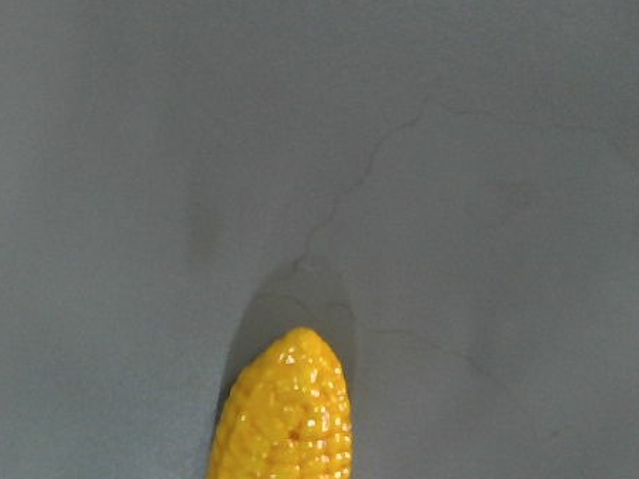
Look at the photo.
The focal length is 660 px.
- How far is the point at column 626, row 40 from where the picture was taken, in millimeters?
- 181 mm
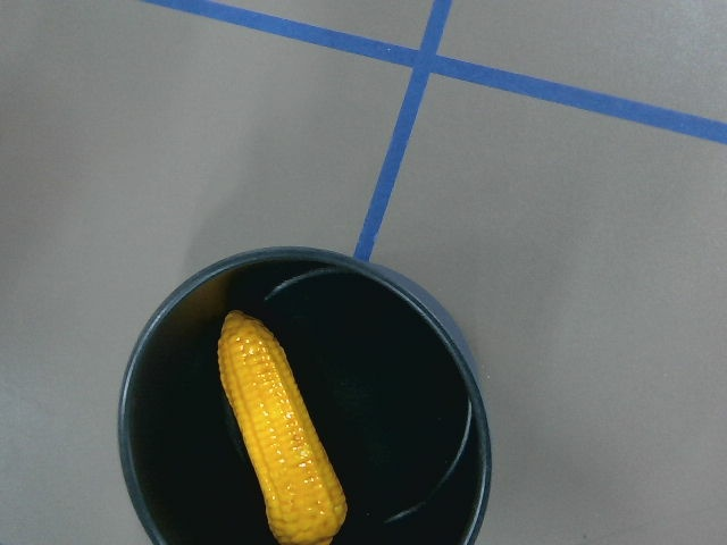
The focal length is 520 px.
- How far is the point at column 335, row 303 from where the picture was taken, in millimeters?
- 306 mm
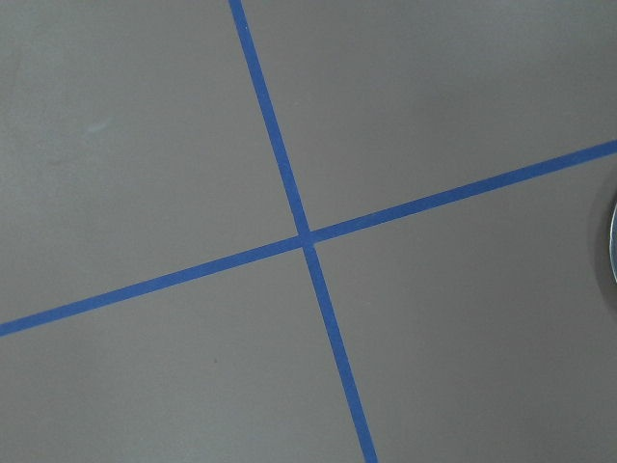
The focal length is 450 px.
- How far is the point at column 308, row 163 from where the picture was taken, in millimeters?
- 373 mm
